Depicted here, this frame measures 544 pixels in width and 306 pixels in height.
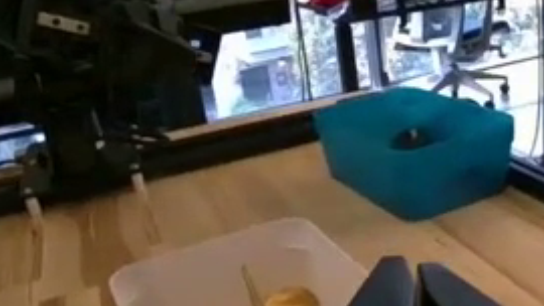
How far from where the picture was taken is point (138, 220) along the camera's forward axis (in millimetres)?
655

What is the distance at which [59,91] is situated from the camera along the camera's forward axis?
69.0cm

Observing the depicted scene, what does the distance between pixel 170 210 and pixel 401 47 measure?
3.249 metres

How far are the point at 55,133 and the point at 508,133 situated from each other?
45.9 centimetres

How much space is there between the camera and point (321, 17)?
9.035 ft

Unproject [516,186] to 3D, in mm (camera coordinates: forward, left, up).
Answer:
(571, -224, -30)

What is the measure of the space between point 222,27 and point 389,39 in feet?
9.007

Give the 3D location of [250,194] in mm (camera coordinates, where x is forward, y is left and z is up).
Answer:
(670, 19, -42)

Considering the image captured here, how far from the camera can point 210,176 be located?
744 millimetres

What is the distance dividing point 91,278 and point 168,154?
10.19 inches

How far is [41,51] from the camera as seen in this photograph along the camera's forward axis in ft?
1.750

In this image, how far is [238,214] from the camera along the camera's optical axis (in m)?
0.630

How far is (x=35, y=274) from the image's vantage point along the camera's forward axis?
57.5cm

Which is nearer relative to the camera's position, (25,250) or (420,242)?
(420,242)

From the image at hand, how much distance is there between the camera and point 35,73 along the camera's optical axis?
682 mm

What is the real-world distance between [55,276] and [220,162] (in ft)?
0.849

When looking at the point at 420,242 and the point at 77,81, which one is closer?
the point at 420,242

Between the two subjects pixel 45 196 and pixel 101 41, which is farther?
pixel 45 196

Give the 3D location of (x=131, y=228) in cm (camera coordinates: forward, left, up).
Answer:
(64.0, 13.0, -7.2)

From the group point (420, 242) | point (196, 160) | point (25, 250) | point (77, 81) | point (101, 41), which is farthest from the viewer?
point (196, 160)

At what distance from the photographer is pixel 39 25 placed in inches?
20.57

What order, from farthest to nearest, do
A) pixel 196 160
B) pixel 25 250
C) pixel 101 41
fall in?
pixel 196 160, pixel 25 250, pixel 101 41

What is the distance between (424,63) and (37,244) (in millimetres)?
3399
